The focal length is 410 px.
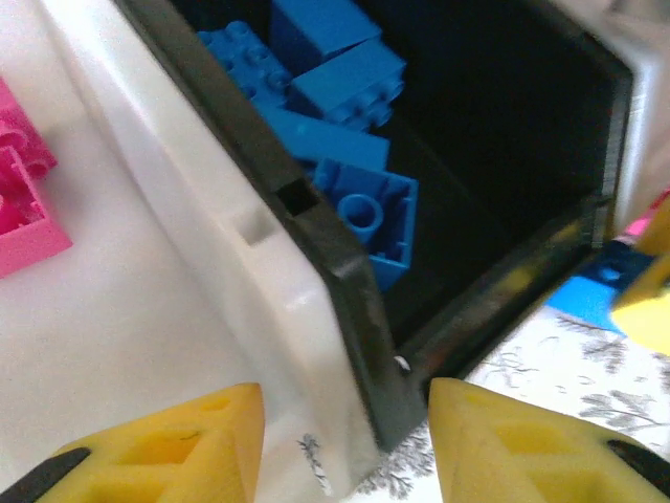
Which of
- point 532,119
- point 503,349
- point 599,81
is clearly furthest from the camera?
point 503,349

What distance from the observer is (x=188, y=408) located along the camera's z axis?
7.8 centimetres

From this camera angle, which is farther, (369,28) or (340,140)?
(369,28)

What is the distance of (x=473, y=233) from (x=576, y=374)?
0.074 meters

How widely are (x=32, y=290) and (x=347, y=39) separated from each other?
0.151m

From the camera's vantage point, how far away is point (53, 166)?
156mm

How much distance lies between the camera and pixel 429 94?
0.180 metres

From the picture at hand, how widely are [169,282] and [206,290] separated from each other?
0.016 metres

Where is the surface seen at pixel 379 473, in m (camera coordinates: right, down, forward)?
(0.014, 0.077, 0.141)

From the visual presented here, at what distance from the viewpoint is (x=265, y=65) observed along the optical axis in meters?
0.164

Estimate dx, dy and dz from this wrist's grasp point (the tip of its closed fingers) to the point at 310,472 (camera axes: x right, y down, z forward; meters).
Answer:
(-0.011, 0.039, 0.042)

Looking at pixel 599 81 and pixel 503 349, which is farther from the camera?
pixel 503 349

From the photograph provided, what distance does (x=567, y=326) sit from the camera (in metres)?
0.182

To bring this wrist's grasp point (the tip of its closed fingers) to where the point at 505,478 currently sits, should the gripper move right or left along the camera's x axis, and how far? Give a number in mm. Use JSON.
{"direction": "right", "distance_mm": 21}

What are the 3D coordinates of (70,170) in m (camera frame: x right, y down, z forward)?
(-0.105, -0.032, 0.158)

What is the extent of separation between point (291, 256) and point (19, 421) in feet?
0.372

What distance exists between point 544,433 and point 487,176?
0.414ft

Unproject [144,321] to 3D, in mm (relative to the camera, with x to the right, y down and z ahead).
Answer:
(-68, 24, 143)

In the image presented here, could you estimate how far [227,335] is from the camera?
0.147 m

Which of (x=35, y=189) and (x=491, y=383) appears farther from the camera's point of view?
(x=491, y=383)

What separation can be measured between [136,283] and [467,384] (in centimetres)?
11.9

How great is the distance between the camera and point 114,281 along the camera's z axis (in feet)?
0.478

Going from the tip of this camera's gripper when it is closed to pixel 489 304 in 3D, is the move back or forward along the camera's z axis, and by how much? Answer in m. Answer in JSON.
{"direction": "forward", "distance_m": 0.021}

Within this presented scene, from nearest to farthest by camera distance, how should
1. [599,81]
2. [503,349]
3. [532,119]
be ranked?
[599,81] < [532,119] < [503,349]

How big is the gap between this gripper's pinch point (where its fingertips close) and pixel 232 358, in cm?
6.4

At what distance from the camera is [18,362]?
130 mm

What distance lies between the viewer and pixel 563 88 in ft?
0.442
